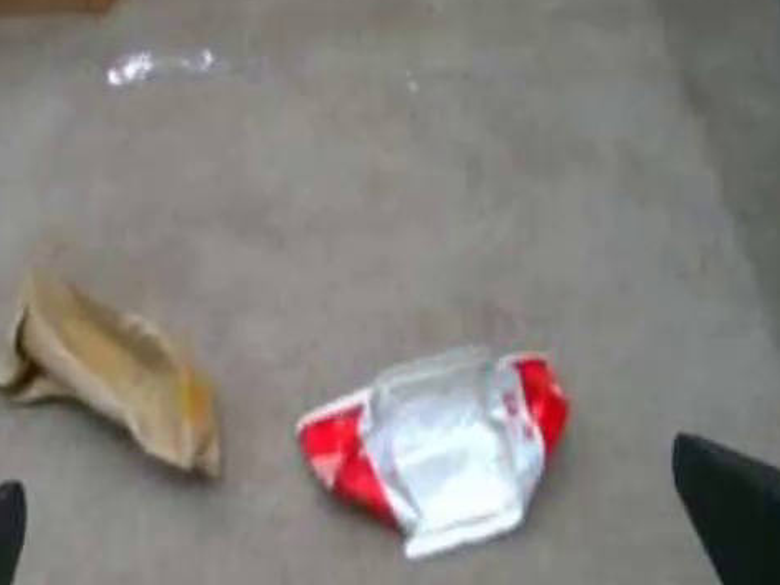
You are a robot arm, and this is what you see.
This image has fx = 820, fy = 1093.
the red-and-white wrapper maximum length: 14.4 cm
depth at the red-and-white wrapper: 46.0 cm
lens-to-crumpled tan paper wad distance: 51.0 cm
